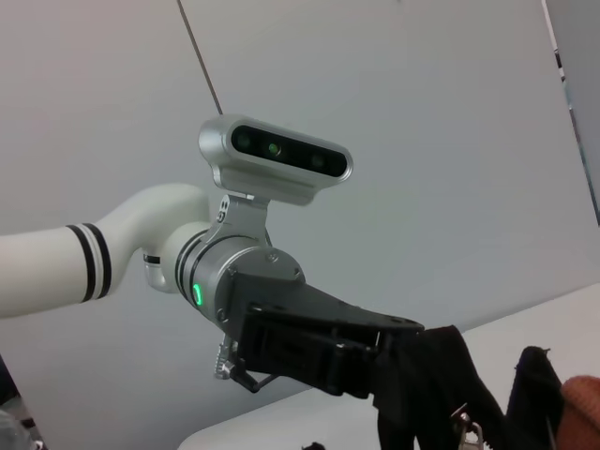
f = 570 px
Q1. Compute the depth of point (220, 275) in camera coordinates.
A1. about 31.5 centimeters

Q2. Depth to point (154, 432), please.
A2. about 78.6 centimeters

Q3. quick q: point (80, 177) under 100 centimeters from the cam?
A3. yes

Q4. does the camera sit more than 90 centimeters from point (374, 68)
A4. no

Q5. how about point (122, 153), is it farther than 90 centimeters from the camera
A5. no

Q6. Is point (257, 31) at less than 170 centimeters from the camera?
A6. yes

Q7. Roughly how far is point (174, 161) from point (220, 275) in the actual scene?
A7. about 41.9 centimeters

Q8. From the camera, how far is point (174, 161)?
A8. about 70.3 centimeters

